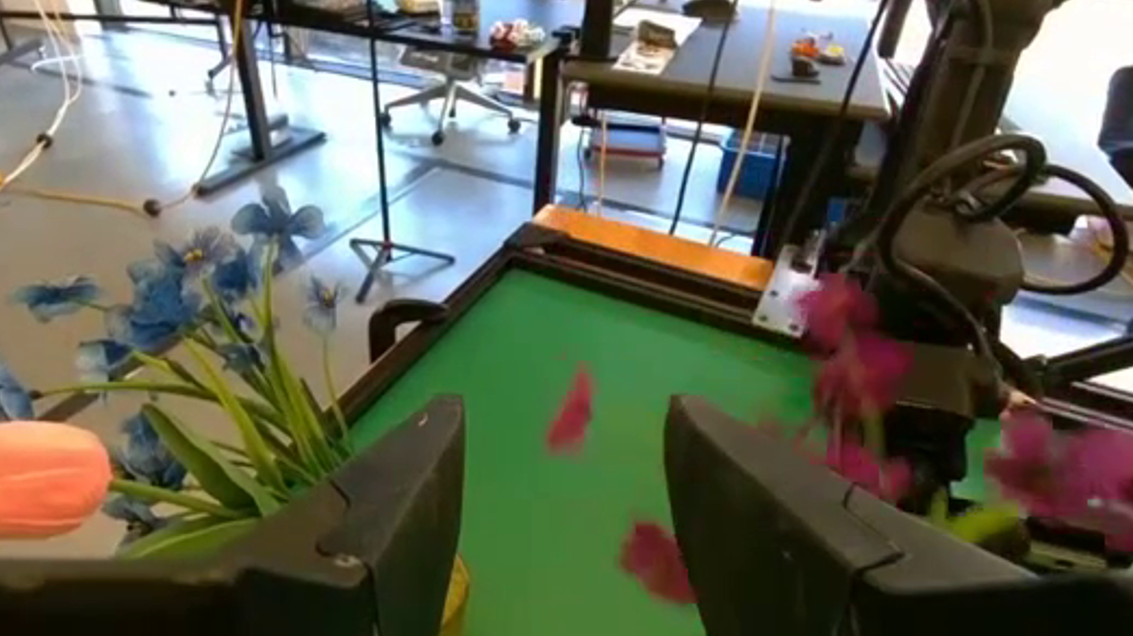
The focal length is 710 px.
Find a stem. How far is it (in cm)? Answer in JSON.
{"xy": [146, 493], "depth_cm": 25.1}
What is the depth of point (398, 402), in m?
0.63
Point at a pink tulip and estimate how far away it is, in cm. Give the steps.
Location: (16, 487)
Edges: (18, 422), (18, 537)
Span in pixels = 537 − 422 = 115 px
True span ≈ 3.2 cm
Distance from the camera = focal length × true span ÷ span in pixels = 710 × 3.2 ÷ 115 = 19.8 cm
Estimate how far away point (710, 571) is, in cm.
8.6
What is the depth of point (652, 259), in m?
0.83
